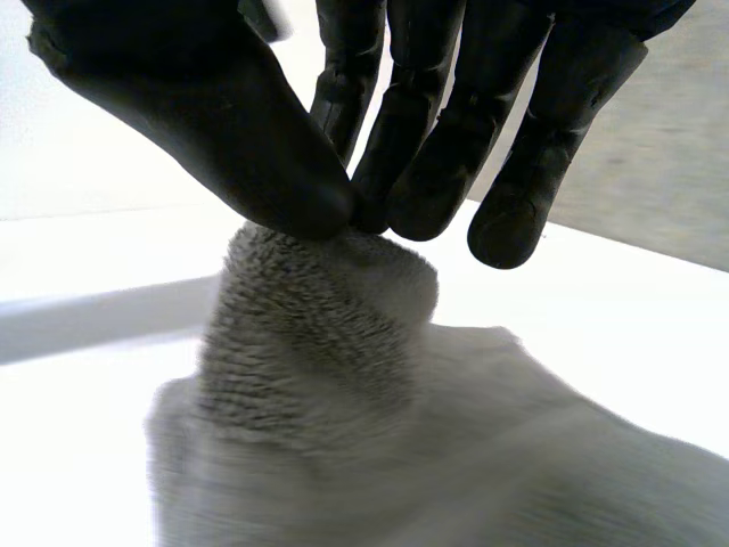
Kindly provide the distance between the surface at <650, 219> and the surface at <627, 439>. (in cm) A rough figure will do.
41 cm.
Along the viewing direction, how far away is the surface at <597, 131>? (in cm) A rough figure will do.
59 cm.
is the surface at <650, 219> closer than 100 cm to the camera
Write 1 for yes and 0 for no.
1
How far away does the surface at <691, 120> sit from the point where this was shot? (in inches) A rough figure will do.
20 in.
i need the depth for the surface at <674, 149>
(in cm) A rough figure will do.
52 cm.
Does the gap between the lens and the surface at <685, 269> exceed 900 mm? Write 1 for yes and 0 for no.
0
